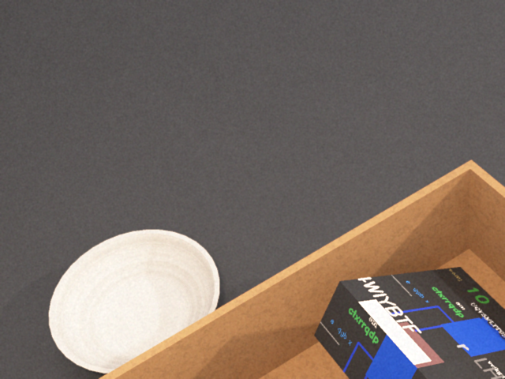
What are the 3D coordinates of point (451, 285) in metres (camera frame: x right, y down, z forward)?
(0.109, 0.052, 0.481)

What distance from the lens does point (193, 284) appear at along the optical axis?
56.0 centimetres

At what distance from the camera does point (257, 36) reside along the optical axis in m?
0.738

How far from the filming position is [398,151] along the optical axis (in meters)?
0.619

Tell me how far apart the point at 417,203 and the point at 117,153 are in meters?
0.266

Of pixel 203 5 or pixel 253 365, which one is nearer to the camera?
pixel 253 365

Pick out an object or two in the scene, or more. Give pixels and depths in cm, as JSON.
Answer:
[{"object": "bowl", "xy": [131, 297], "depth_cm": 56.7}]

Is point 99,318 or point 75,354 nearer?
point 75,354

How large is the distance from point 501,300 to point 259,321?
0.486 ft

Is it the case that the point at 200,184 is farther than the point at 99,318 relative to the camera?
Yes

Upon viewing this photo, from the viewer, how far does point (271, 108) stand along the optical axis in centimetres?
67.4

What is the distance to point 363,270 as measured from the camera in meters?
0.501

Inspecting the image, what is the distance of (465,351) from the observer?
43.1 centimetres

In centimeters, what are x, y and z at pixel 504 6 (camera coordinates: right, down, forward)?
(20.2, -14.7, 70.9)

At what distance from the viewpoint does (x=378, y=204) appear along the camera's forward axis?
0.590 m

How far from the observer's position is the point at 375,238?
1.602 ft

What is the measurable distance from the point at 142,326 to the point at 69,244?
9.9 centimetres

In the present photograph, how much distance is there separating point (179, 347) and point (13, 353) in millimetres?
154
